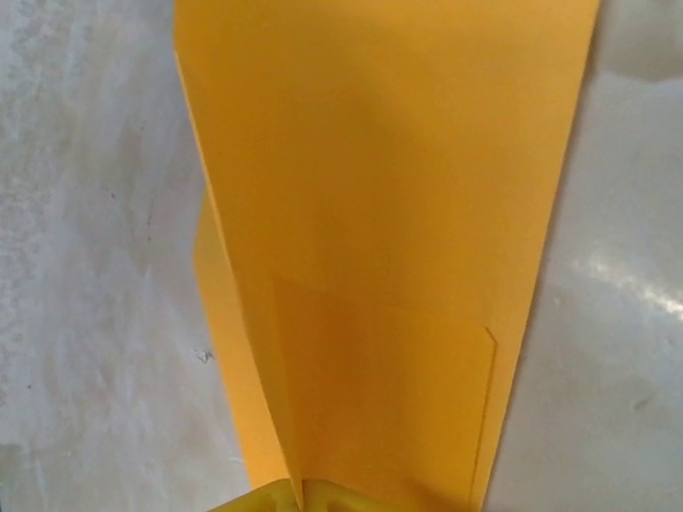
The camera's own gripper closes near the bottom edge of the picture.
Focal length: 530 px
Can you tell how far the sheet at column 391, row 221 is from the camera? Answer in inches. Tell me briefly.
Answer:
4.0 inches.
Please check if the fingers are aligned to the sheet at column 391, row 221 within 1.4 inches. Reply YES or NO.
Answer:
NO.
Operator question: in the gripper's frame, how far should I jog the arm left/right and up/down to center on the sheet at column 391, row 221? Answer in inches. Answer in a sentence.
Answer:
Shift 0.7 inches right and 1.7 inches up.
